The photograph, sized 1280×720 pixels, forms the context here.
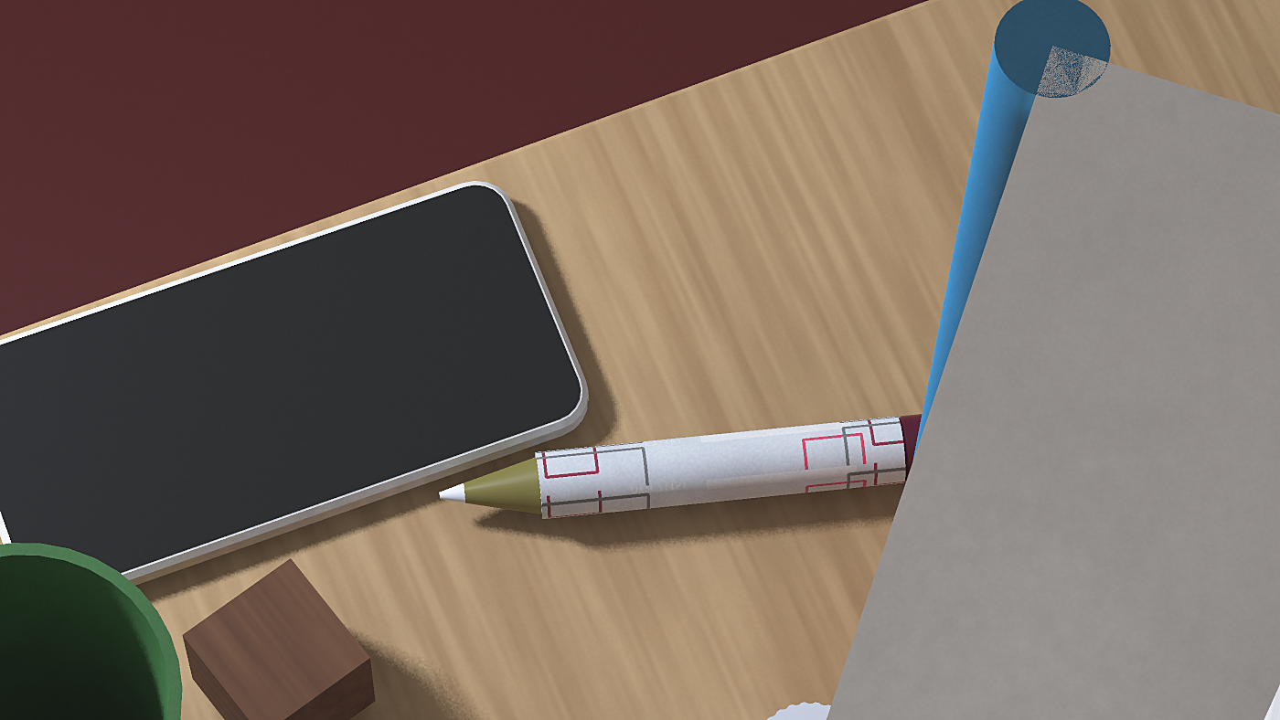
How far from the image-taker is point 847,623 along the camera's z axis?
1147mm

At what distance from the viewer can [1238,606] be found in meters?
0.647

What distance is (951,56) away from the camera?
1.211 m

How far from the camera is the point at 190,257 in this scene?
2.099 m

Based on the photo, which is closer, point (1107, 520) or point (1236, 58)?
point (1107, 520)

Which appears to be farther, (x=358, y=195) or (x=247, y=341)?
(x=358, y=195)

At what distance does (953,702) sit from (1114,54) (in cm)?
59.3

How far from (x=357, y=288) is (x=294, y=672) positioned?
118mm

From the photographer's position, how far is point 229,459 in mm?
1153

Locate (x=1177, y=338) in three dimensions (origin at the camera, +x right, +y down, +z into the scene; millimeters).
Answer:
(79, -3, 663)

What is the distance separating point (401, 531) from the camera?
1.155 metres

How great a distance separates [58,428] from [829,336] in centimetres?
20.2

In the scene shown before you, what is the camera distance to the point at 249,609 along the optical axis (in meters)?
1.111

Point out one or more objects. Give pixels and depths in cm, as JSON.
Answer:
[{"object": "cube", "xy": [280, 655], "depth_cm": 110.6}, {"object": "marker", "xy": [700, 469], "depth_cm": 114.5}]

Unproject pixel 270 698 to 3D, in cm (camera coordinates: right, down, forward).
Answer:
(-9.1, 8.3, 110.2)

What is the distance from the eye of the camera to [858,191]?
3.920ft

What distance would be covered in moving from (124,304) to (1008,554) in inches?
21.84

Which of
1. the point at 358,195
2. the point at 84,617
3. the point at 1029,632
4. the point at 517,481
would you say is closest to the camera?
the point at 1029,632
